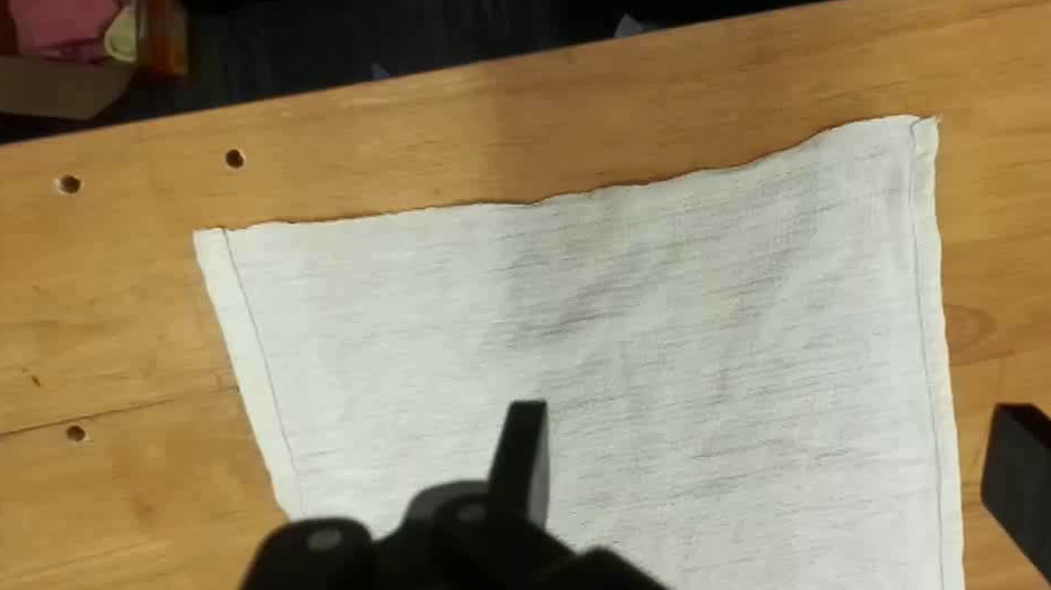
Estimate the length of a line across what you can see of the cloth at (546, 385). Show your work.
Actual size ≈ 40.2 cm
Opposite edges: (245, 404), (947, 360)
Size in pixels = √((947 − 245)² + (404 − 360)²) = 703 px
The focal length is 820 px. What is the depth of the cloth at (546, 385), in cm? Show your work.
Depth = focal length × actual size ÷ size in pixels = 820 × 40.2 ÷ 703 = 46.9 cm
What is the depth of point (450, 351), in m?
0.45
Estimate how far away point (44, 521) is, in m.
0.45
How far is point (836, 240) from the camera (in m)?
0.46
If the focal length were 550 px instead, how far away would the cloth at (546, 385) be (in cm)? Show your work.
Depth = focal length × actual size ÷ size in pixels = 550 × 40.2 ÷ 703 = 31.5 cm
